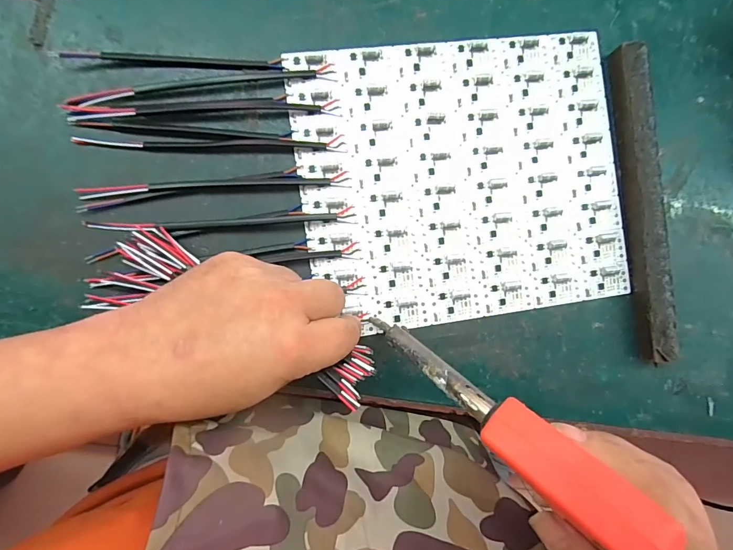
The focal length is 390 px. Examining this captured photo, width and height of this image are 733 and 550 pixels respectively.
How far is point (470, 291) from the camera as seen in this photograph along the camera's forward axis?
11.17 inches

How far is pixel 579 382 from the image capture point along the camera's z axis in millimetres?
288

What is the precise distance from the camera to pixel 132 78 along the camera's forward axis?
10.88 inches

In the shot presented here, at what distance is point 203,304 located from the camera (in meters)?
0.198

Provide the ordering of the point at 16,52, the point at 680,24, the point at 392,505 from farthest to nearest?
the point at 680,24, the point at 16,52, the point at 392,505

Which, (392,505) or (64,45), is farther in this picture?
(64,45)

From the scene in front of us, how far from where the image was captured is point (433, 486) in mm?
242

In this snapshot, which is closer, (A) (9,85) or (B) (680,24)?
(A) (9,85)

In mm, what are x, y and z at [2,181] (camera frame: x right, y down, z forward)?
(-231, -60, 267)

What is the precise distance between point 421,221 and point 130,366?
0.194 m

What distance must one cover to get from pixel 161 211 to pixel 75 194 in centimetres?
5.3

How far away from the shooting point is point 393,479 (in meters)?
0.238

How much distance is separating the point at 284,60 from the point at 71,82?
0.140 metres

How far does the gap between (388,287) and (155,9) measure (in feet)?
0.813

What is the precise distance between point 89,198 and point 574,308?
0.351 metres

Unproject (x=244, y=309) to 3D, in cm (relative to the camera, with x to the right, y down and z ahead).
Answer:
(-5.9, 1.7, 19.6)

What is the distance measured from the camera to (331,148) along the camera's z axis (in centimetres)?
28.0

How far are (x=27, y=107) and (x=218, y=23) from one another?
0.446 feet

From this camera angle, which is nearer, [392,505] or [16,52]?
[392,505]

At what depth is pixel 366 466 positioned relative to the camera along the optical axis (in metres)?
0.238

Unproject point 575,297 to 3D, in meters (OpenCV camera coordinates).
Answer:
(0.162, 0.017, 0.289)

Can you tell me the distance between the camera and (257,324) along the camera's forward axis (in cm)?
19.4

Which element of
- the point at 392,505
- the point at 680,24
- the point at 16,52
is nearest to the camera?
the point at 392,505
